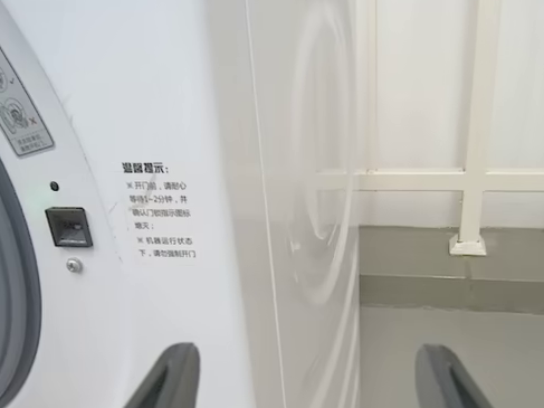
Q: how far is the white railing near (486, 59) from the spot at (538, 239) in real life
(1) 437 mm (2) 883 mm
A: (1)
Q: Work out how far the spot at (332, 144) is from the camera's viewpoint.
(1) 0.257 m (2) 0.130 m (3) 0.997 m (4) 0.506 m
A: (4)
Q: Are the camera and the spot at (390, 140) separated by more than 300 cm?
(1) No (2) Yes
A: (1)
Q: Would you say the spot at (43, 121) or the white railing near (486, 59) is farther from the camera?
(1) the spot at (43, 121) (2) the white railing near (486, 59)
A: (2)
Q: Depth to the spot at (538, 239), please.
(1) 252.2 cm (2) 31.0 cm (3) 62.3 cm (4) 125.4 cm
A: (4)
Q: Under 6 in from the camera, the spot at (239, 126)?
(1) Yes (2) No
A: (2)
